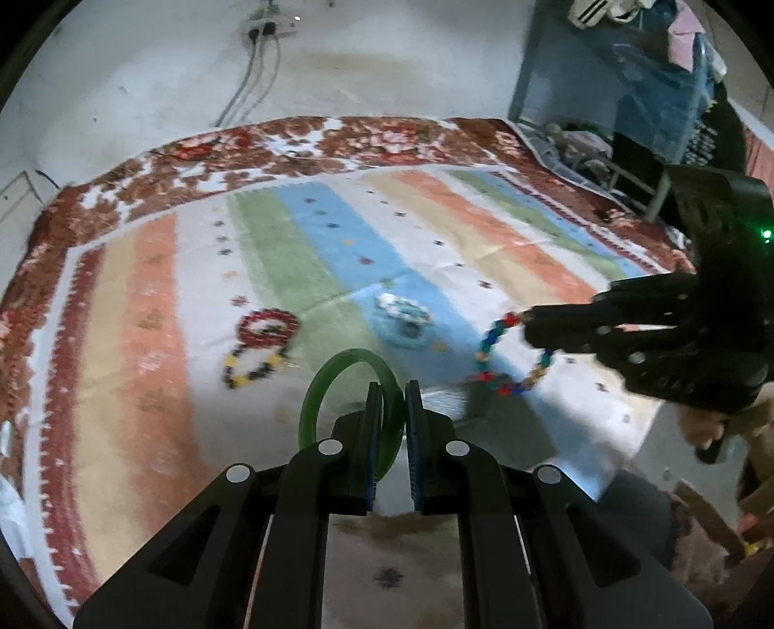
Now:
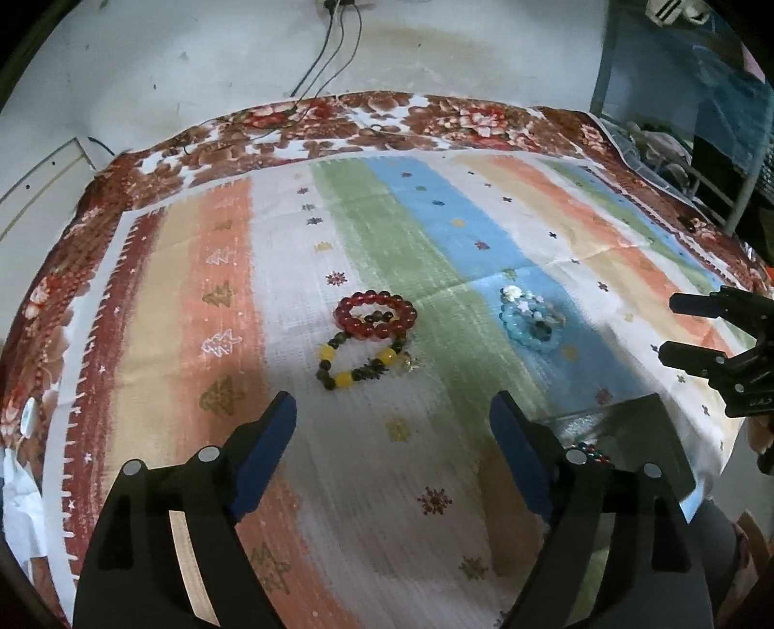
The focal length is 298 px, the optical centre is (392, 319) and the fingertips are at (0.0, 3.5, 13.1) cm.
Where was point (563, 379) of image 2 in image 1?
[431, 368]
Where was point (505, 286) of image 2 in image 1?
[380, 294]
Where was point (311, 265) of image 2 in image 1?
[221, 291]
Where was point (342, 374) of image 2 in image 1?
[241, 376]
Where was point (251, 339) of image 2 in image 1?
[176, 355]
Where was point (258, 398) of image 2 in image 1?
[182, 400]
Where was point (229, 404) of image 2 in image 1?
[162, 406]
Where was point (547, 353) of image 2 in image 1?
[416, 349]
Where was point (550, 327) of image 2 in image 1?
[420, 326]
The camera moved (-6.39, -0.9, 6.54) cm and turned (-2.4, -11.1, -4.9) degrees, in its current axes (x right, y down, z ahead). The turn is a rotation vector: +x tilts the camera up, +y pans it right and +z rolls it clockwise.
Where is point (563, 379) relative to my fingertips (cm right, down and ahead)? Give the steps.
In image 1: (431, 368)
Lens distortion: too large to triangulate
Estimated depth: about 24.7 cm
Right of the camera: about 16.4 cm
Down from the camera: about 5.7 cm
Offset = (right, down, depth) - fingertips = (16.4, 5.7, 24.7) - (0.0, 3.5, 13.1) = (16.4, 2.2, 11.6) cm
Is that point where the fingertips would close? no
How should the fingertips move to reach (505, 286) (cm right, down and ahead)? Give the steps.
In image 1: (380, 294)
Lens distortion: too large to triangulate
Estimated depth: about 32.3 cm
Right of the camera: about 13.0 cm
Down from the camera: about -3.8 cm
Offset = (right, down, depth) - fingertips = (13.0, -3.8, 32.3) - (0.0, 3.5, 13.1) = (13.0, -7.3, 19.2) cm
Is that point where the fingertips would close? no
